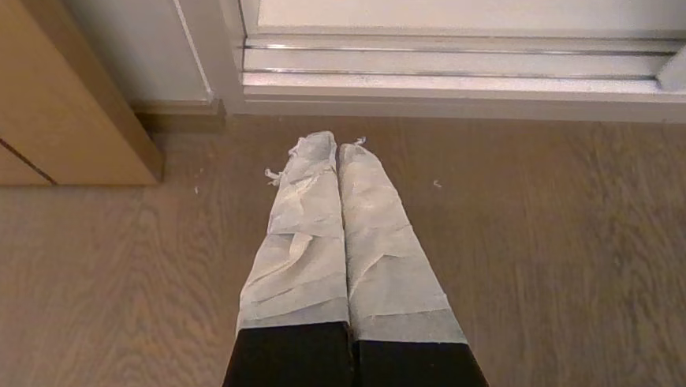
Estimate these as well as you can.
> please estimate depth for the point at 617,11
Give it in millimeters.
827 mm
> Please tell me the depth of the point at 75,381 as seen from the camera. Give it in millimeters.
660 mm
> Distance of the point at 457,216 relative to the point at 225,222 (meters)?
0.344 m
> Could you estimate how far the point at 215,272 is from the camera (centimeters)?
72.3 cm
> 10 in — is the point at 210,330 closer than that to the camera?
no
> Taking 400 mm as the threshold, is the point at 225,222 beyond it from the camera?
yes
